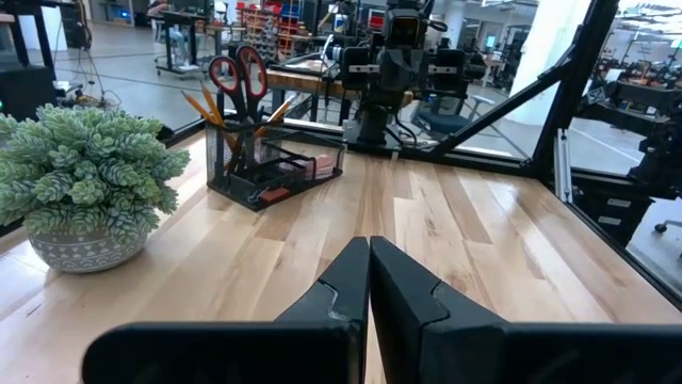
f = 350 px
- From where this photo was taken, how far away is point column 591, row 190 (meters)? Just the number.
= 0.725
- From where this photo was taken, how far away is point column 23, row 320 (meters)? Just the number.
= 0.263
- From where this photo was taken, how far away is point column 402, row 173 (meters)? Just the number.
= 0.658
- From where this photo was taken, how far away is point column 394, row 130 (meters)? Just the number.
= 0.755
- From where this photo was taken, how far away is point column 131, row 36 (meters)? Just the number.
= 5.033
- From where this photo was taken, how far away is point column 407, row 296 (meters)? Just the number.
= 0.068
